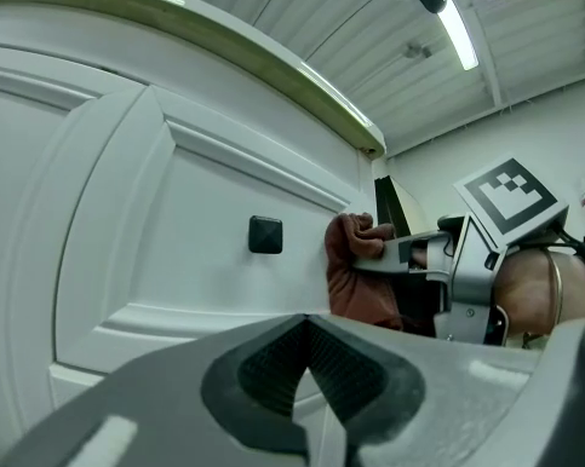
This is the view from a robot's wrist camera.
pixel of the cloth:
<355, 276>
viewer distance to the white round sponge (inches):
white round sponge not found
knob position in the image:
<264, 234>
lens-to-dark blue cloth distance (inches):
not found
